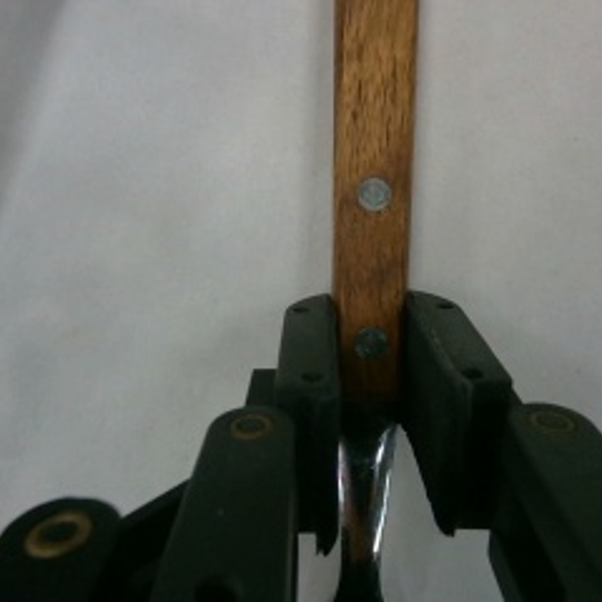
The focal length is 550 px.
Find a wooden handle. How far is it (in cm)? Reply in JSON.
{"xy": [372, 36], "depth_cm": 8.3}
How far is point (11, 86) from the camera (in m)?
0.110
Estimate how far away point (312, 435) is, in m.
0.071
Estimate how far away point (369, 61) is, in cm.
8.3
